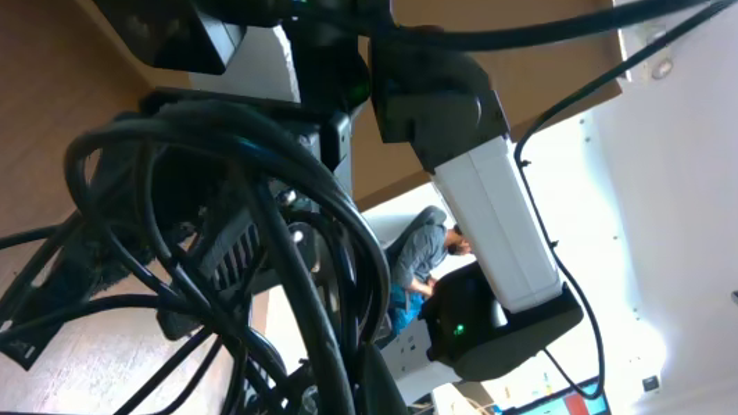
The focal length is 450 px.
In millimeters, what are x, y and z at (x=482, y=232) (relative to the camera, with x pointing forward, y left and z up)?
(342, -85, -19)

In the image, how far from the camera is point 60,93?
23.73 inches

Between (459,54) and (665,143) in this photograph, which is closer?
(459,54)

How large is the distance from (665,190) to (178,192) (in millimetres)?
3847

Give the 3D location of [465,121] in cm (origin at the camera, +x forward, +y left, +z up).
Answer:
(26.9, -5.7, 5.1)

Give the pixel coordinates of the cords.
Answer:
[275, 240]

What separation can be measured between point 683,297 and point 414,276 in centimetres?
255.5

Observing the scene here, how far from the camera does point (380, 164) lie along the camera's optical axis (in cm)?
94.6

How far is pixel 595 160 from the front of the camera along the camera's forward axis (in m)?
3.23

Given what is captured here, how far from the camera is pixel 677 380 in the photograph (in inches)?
159.60

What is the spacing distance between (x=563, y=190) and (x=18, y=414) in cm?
341.7

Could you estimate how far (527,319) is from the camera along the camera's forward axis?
0.40m

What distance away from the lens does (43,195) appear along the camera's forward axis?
0.51 metres

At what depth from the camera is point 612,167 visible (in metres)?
3.25

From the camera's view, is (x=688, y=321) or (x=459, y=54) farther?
(x=688, y=321)

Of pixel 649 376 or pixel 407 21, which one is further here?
pixel 649 376

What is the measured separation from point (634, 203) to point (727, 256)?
943 mm

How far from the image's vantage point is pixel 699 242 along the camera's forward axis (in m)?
3.50
